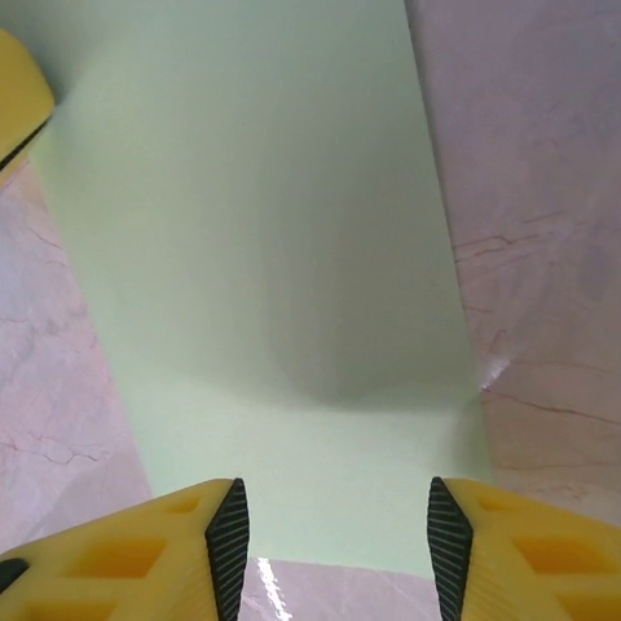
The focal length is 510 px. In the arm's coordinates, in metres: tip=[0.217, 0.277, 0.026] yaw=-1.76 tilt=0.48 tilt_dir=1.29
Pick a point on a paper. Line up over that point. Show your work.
Paper: at (236, 164)
Where the gripper would land: (375, 447)
Gap right in the image ≈ -0.029 m
Gap up in the image ≈ 0.057 m
Image right, in the arm's axes = (cos(yaw), sin(yaw)) = (cos(-1.76), sin(-1.76)) = (-0.188, -0.982)
Image up, in the arm's axes = (-sin(yaw), cos(yaw)) = (0.982, -0.188)
Move = gap right × image right + gap up × image up = -0.029 × (-0.188, -0.982) + 0.057 × (0.982, -0.188) = (0.061, 0.018) m
New position = tip + move = (0.217, 0.277) + (0.061, 0.018) = (0.278, 0.295) m
Distance to move = √(0.061² + 0.018²) = 0.064 m
Lined up before moving (within 0.02 m)? 0.064 ≥ 0.02, so no
